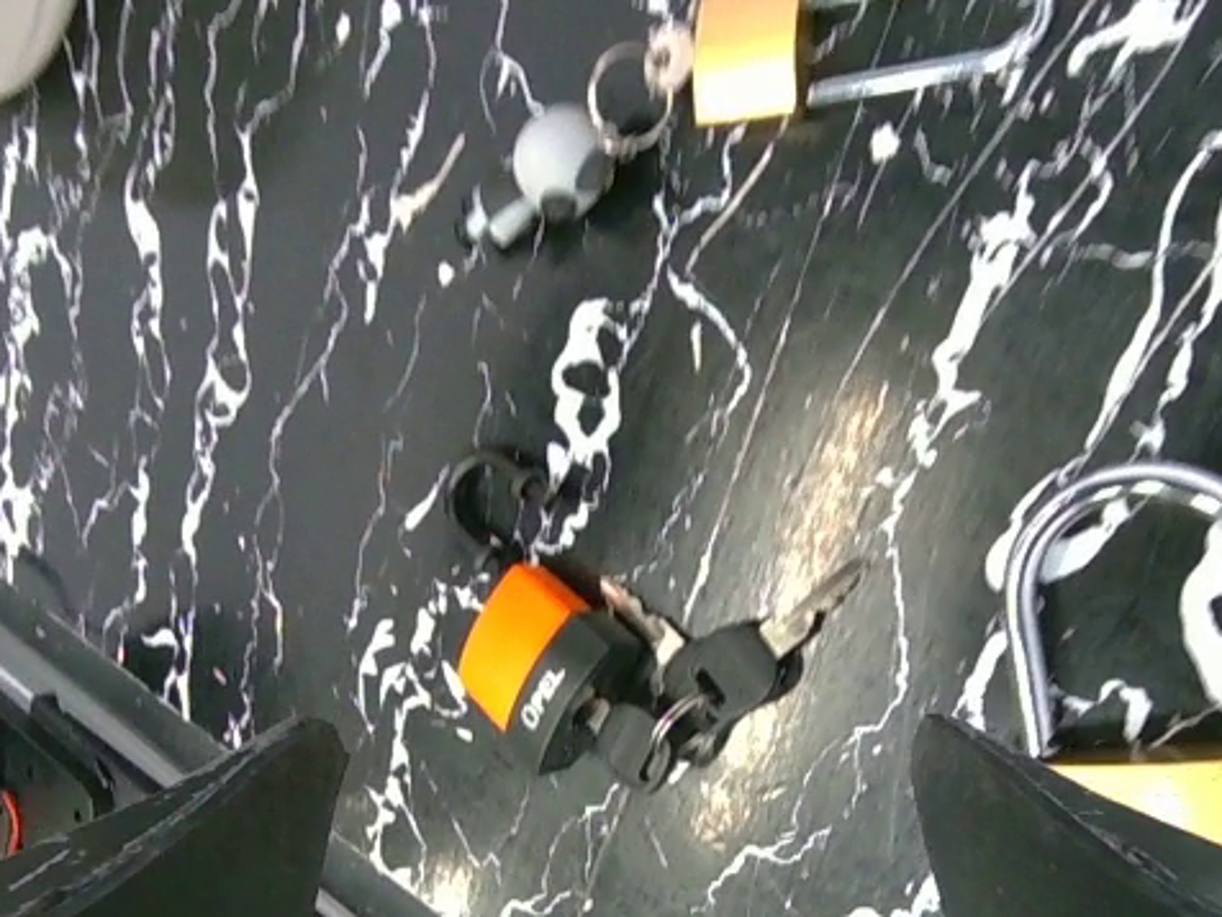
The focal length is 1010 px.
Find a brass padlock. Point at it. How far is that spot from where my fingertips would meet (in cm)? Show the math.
Where the fingertips would meet: at (624, 727), depth ≈ 14.9 cm
Brass padlock: at (756, 19), depth ≈ 22.9 cm
Ahead = object depth − fingertip depth = 22.9 − 14.9 = 8.0 cm
Right of the fingertips ≈ 2.9 cm
Down from the fingertips ≈ -15.2 cm
Distance = √(ahead² + right² + down²) = √(8.0² + 2.9² + (-15.2)²) = 17.4 cm
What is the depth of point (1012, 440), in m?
0.221
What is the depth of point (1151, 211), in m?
0.202
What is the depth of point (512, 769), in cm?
30.8
